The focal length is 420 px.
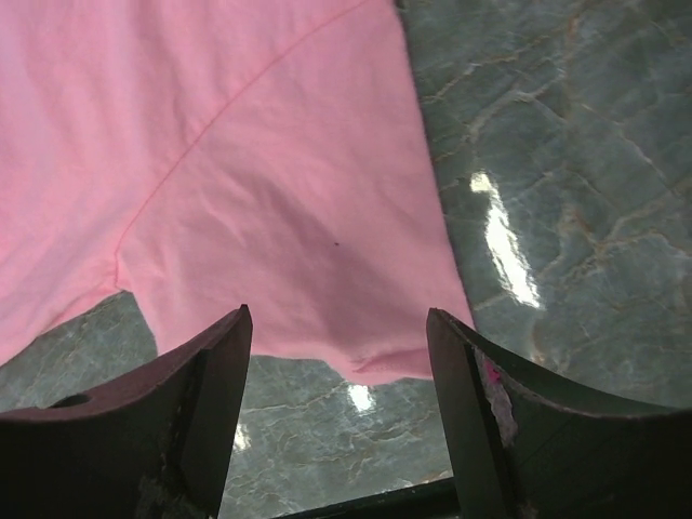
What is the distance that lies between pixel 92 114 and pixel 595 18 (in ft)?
0.80

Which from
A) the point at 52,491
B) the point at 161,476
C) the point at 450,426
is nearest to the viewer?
the point at 52,491

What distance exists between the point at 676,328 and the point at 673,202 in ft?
0.19

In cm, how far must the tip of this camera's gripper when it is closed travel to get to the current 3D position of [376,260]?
6.8

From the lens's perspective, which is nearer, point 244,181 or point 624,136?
point 624,136

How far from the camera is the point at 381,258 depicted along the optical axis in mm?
211

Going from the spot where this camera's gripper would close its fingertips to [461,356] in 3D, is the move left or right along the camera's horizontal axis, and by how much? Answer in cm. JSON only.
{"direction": "right", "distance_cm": 3.2}

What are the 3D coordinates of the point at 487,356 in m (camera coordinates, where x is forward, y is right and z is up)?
(0.098, 0.033, -0.022)

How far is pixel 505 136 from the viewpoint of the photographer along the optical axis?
18.8 centimetres

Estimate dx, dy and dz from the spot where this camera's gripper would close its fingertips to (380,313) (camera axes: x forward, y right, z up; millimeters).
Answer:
(68, 20, -6)

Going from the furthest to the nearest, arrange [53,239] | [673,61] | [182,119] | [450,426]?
[53,239], [182,119], [673,61], [450,426]

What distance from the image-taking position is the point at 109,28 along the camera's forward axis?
0.21m

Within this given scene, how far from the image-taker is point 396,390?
0.737 ft

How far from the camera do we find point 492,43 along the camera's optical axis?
181mm

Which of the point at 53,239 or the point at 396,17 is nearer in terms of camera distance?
the point at 396,17

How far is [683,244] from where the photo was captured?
18.3 cm

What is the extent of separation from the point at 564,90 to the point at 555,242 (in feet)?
0.22

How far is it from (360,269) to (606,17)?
0.15 meters

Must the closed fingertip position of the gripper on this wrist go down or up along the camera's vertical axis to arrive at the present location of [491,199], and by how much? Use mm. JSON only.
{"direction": "up", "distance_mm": 49}

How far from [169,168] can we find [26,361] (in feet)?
0.56

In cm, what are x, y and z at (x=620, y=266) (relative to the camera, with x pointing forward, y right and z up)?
(19.0, 12.5, -0.3)

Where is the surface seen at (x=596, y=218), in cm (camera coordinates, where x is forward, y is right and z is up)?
(18.7, 11.3, 1.8)

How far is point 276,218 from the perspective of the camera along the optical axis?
0.712 feet

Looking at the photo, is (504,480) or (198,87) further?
(198,87)

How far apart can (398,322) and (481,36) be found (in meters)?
0.14

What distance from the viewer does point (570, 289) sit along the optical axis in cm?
19.6

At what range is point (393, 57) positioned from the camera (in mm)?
190
